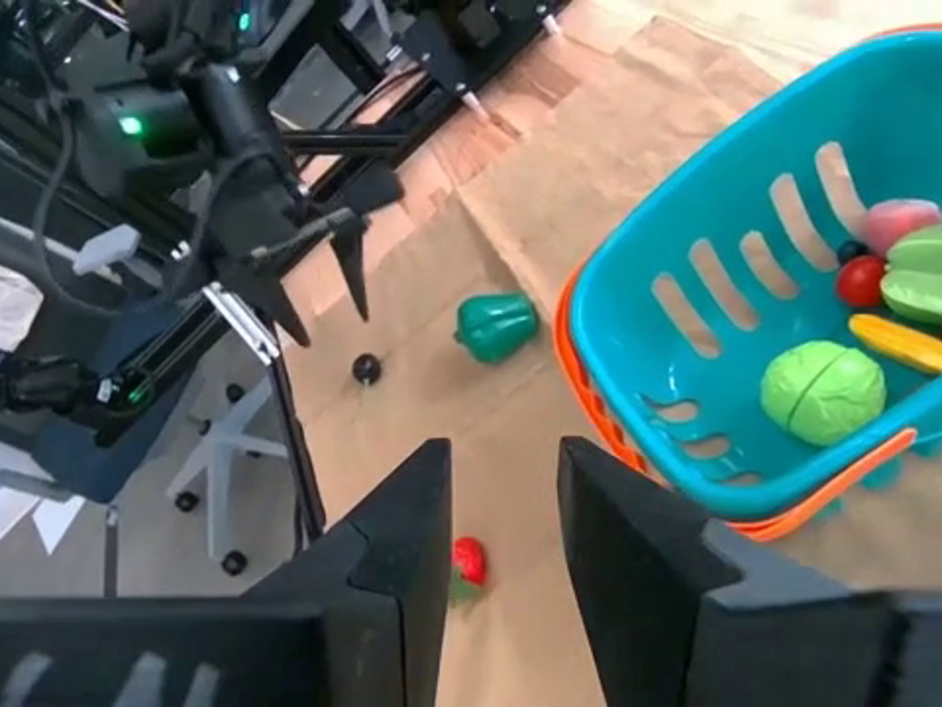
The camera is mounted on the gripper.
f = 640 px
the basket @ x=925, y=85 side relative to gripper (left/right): right
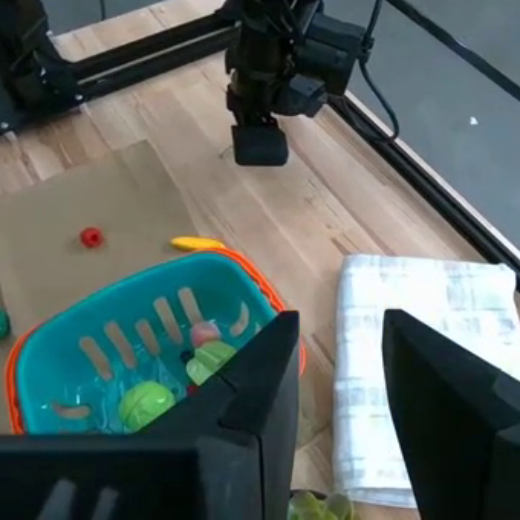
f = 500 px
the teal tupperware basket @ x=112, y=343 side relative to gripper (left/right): left
